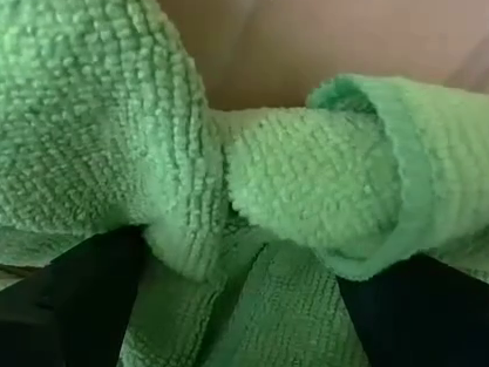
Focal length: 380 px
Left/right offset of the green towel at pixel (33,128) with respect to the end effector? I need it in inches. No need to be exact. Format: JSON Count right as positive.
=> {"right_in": -2}
